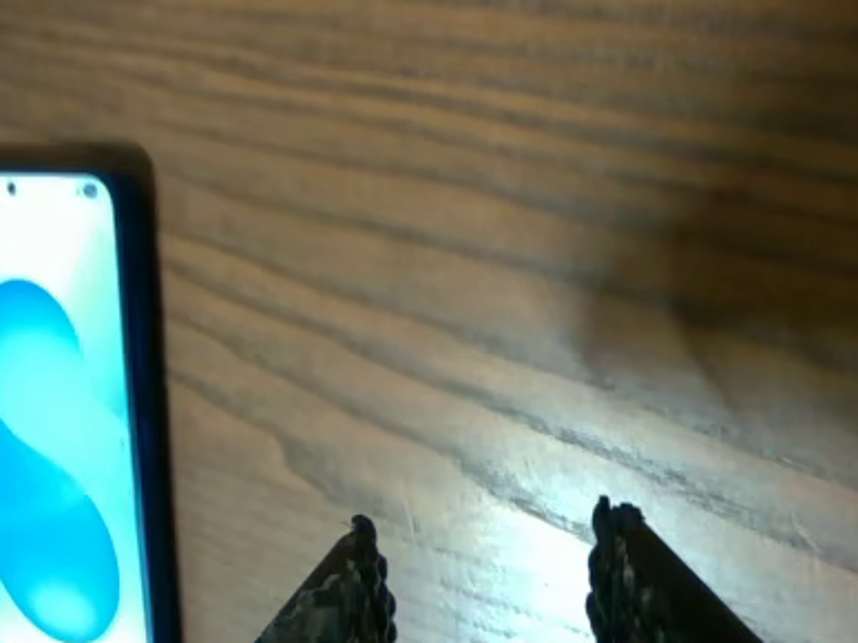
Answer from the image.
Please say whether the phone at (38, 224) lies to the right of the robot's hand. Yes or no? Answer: no
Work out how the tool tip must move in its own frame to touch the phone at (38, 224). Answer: left: 4.1 inches, up: 0.9 inches and forward: 3.7 inches
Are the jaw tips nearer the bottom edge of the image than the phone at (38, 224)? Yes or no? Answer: yes
